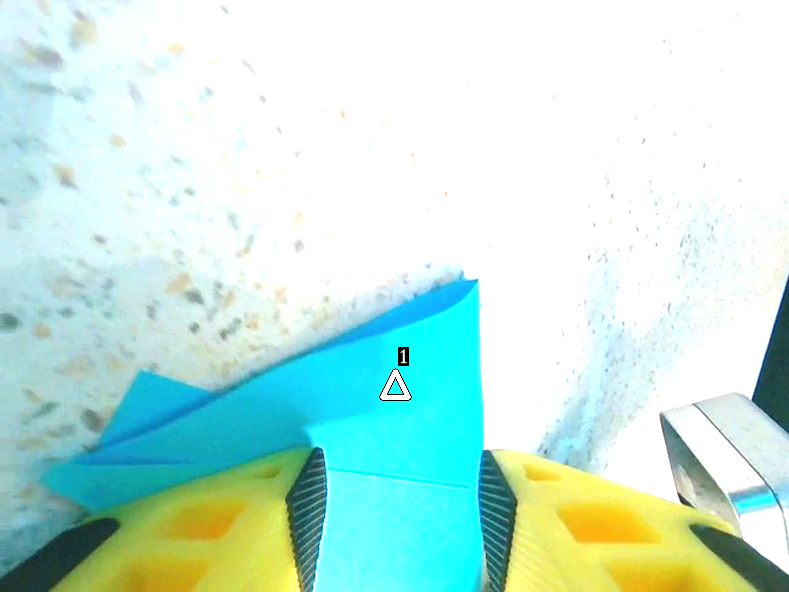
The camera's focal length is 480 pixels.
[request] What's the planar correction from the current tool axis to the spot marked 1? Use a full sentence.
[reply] The alignment correction needed for the spot marked 1 in the gripper's own frame is 0.1 cm left and 0.9 cm up.
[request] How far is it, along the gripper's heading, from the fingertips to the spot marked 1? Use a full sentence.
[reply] The gripper's remaining advance to be level with the spot marked 1 is 1.5 cm.
